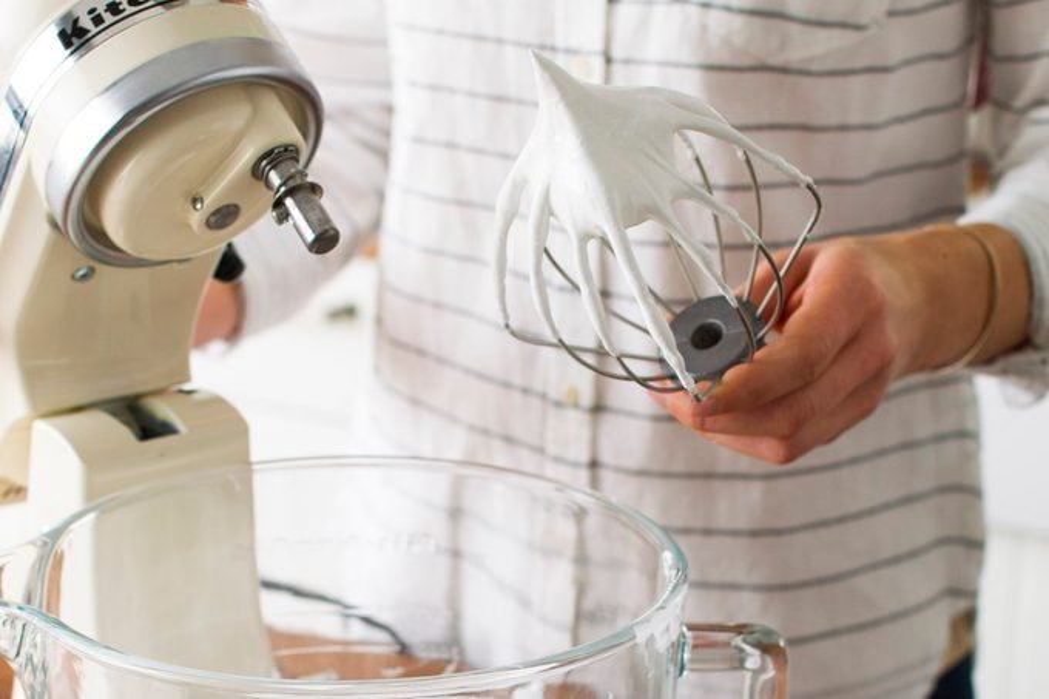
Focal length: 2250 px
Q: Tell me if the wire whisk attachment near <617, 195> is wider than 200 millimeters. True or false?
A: False
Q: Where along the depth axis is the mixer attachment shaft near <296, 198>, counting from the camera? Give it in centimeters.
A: It's about 79.4 centimeters away.
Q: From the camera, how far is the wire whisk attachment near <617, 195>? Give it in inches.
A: Somewhere near 30.5 inches.
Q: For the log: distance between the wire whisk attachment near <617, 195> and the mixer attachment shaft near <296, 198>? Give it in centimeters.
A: Just about 11.4 centimeters.
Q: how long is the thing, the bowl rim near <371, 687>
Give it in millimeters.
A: I'd put the bowl rim near <371, 687> at 233 millimeters.
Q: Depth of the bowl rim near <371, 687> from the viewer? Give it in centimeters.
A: Roughly 73.0 centimeters.
